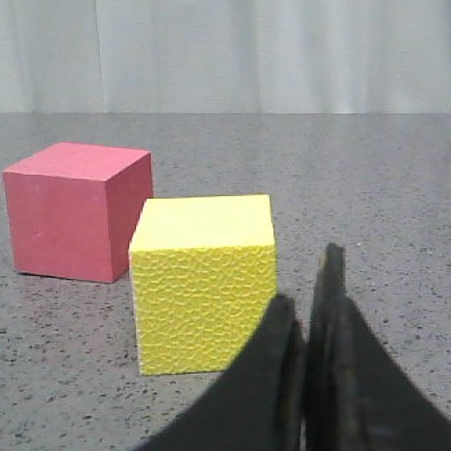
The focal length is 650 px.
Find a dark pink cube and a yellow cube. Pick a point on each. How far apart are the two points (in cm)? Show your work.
Dark pink cube: at (75, 196), depth: about 35.3 cm
Yellow cube: at (203, 251), depth: about 26.9 cm
Difference in the image plane: about 8.6 cm
Depth difference = 35.3 - 26.9 = 8.4 cm
Distance = sqrt(difference in the image plane^2 + depth difference^2) = sqrt(8.6^2 + 8.4^2) = 12.0 cm
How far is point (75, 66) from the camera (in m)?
0.768
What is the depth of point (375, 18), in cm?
75.5
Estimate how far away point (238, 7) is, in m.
0.751
